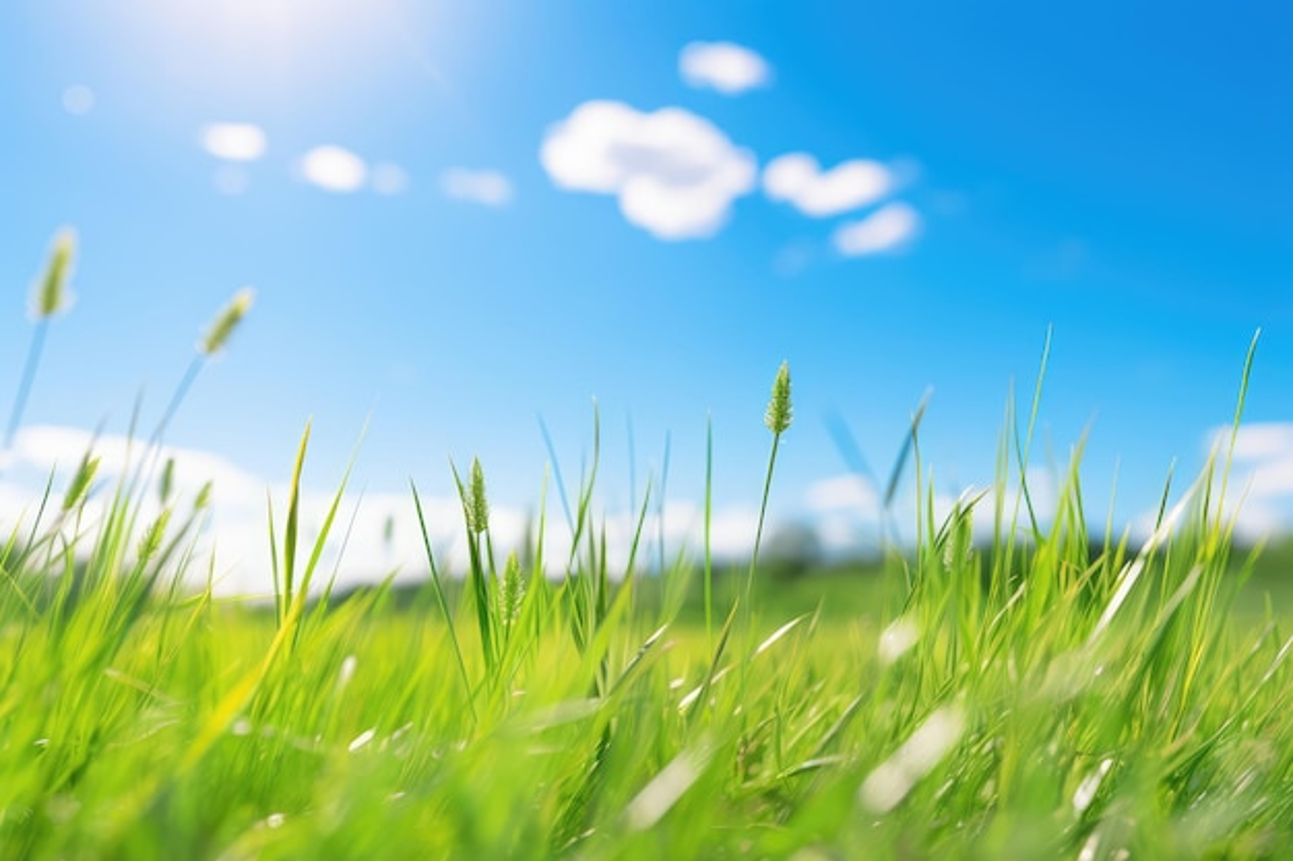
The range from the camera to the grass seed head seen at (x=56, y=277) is 824 mm.
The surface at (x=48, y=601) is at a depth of 730 mm.
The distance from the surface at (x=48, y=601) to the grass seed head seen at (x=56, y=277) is 171 mm.
